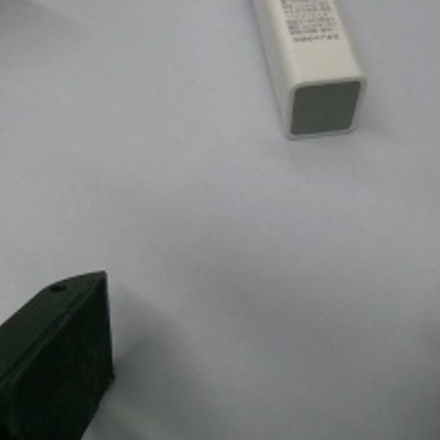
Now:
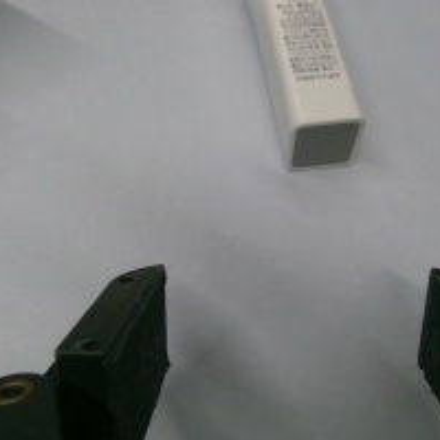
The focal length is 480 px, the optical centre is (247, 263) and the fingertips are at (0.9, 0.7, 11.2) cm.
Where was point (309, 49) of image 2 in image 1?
[306, 12]
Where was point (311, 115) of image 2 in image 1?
[309, 74]
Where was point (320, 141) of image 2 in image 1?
[319, 105]
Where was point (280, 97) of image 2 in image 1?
[277, 61]
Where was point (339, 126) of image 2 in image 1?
[340, 86]
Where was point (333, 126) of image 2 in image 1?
[333, 85]
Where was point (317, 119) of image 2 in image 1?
[316, 78]
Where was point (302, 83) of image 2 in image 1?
[299, 44]
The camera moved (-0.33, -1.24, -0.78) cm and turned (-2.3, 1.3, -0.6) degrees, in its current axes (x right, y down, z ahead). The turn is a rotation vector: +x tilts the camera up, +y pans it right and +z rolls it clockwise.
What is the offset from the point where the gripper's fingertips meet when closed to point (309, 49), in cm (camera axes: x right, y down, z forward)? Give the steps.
In image 1: (306, 12)
Lens distortion: small
Corrected for the turn = (306, 12) rotated by (2.3, -1.3, 0.6) degrees = (299, -12)
Parallax in y = -12 − 49 = -61 px
Pixels from centre = -12 − 263 = -275 px
Depth = (focal length × move down − pixels from centre × move ahead) / parallax = (480 × (-1.24) − (-275) × (-0.78)) / (-61) = (-595.2 − 214.5) / (-61) = -809.7 / (-61) = 13.3 cm
Right of the camera = (x − centre x) × depth / focal length = (309 − 247) × 13.3 / 480 = 1.7 cm
Down from the camera = (y − centre y) × depth / focal length = (49 − 263) × 13.3 / 480 = -5.9 cm
Offset = (right, down, depth) − fingertips = (1.7, -5.9, 13.3) − (0.9, 0.7, 11.2) = (0.8, -6.6, 2.1) cm
Would closing now pinch that exact spot? no
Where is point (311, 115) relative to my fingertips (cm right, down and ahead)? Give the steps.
In image 1: (309, 74)
Lens distortion: small
Corrected for the turn = (309, 74) rotated by (2.3, -1.3, 0.6) degrees = (301, 53)
Parallax in y = 53 − 115 = -62 px
Pixels from centre = 53 − 263 = -210 px
Depth = (focal length × move down − pixels from centre × move ahead) / parallax = (480 × (-1.24) − (-210) × (-0.78)) / (-62) = (-595.2 − 163.8) / (-62) = -759 / (-62) = 12.2 cm
Right of the camera = (x − centre x) × depth / focal length = (311 − 247) × 12.2 / 480 = 1.6 cm
Down from the camera = (y − centre y) × depth / focal length = (115 − 263) × 12.2 / 480 = -3.8 cm
Offset = (right, down, depth) − fingertips = (1.6, -3.8, 12.2) − (0.9, 0.7, 11.2) = (0.7, -4.5, 1.0) cm
Would closing now pinch that exact spot? no
